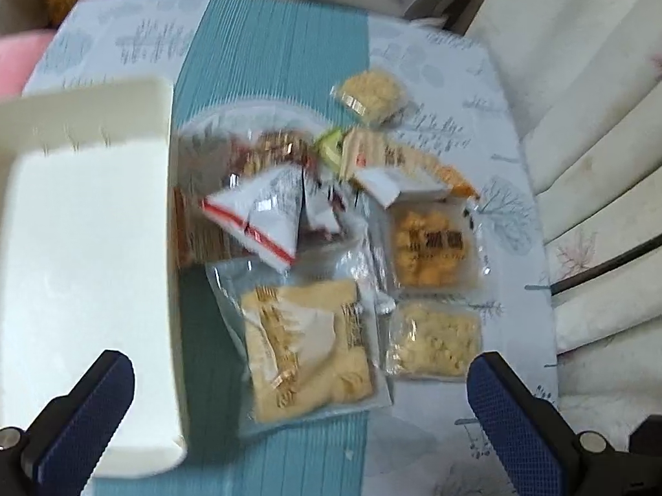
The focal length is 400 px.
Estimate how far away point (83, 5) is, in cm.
42.5
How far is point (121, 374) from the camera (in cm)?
9.4
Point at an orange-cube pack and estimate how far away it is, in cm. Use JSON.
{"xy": [432, 244], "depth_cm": 32.9}
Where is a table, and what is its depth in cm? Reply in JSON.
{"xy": [429, 484], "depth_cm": 28.8}
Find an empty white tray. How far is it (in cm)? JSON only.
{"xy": [41, 257], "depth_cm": 30.5}
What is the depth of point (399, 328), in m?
0.301
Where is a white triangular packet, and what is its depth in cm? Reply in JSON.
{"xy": [264, 212], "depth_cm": 30.2}
